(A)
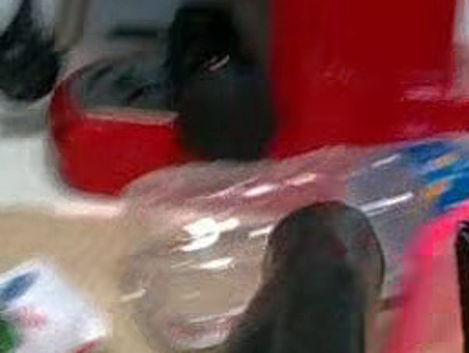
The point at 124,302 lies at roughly 0.308 m from the camera.
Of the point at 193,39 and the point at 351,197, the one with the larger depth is the point at 193,39.
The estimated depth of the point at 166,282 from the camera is 0.272 m.
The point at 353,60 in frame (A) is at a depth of 0.374 m.
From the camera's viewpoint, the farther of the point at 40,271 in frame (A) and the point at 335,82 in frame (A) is the point at 335,82 in frame (A).
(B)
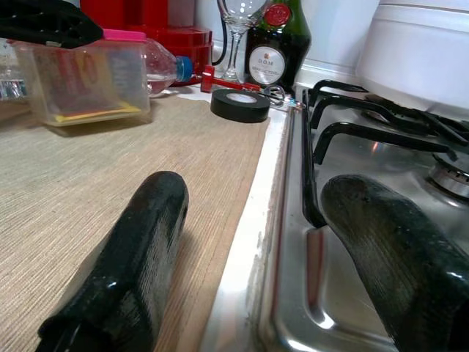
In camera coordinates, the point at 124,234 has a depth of 0.064 m.
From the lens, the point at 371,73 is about 0.372 m away.
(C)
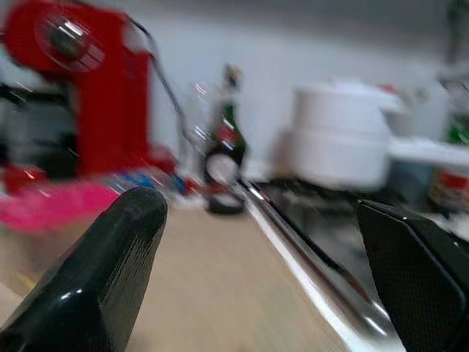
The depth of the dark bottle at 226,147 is 0.613 m.
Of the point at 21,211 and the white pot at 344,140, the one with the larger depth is the white pot at 344,140.
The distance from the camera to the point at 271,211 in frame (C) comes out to 0.494 m.
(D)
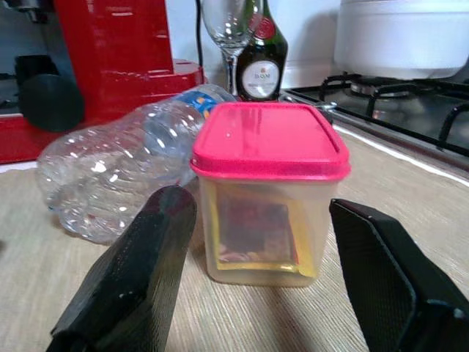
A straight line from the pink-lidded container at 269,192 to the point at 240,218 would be 0.019 m long.
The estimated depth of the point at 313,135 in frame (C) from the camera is 0.550 m.
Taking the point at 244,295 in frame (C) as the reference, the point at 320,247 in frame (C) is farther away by 0.102 m.
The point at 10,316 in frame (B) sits 0.104 m from the camera.
